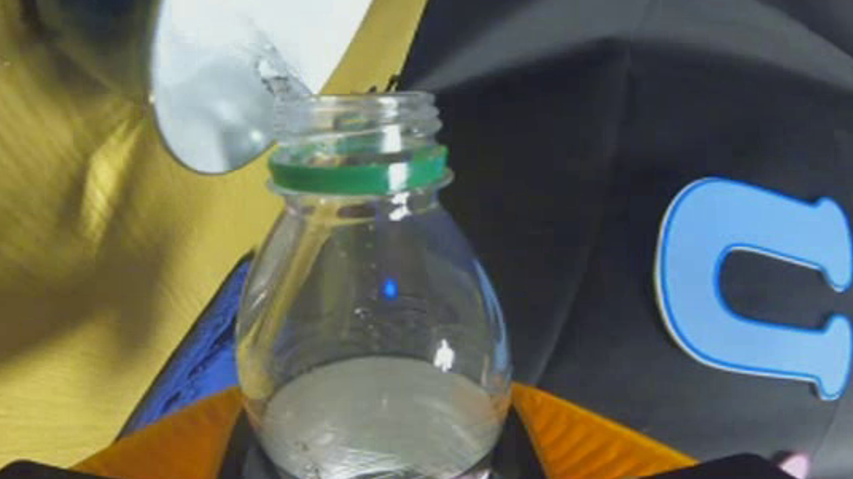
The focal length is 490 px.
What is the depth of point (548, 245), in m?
0.505
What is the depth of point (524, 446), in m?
0.099
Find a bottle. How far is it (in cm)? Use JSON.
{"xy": [371, 344], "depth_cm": 9.3}
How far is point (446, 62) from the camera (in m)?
0.618
